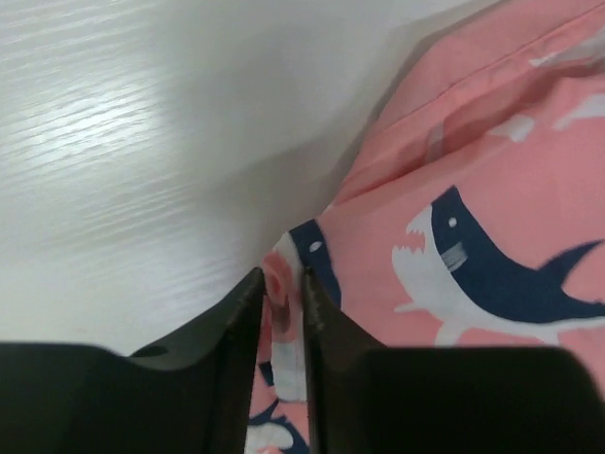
Would you say pixel column 94, row 317 sits under 120 millimetres away from the camera?
a) No
b) Yes
a
How far away does pixel column 552, row 286 sit from the point where this was shot?
a) 733 millimetres
b) 380 millimetres
c) 197 millimetres
d) 1413 millimetres
c
Pixel column 427, row 156 and pixel column 56, row 30: which one is nearer to the camera?
a) pixel column 427, row 156
b) pixel column 56, row 30
b
Straight-line distance, pixel column 94, row 317 to pixel column 552, row 286?
a) 66 millimetres
b) 215 millimetres
c) 145 millimetres
d) 98 millimetres
b
distance pixel column 454, row 92 and pixel column 344, row 105
a) 41 millimetres
b) 26 millimetres
a
